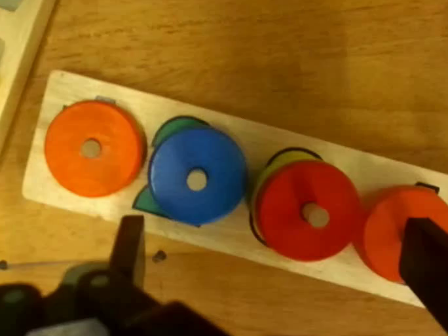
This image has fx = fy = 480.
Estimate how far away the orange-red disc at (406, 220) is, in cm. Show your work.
Actual size ≈ 3.6 cm
Opposite edges: (361, 259), (438, 195)
Size in pixels = √((438 − 361)² + (259 − 195)²) = 100 px
Distance from the camera = focal length × actual size ÷ size in pixels = 480 × 3.6 ÷ 100 = 17.3 cm
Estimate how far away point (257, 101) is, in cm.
19.9
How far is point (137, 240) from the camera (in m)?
0.136
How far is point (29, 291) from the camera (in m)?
0.108
